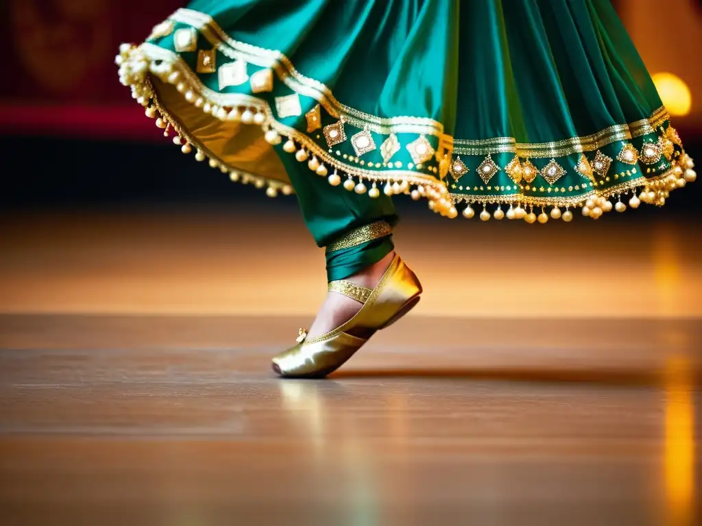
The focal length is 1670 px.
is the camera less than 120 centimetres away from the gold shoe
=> no
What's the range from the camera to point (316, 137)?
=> 210 centimetres
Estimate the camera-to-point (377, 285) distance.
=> 220 centimetres
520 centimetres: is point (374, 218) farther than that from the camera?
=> no
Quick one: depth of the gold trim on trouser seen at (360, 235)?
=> 219 centimetres
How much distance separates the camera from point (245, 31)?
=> 212 centimetres
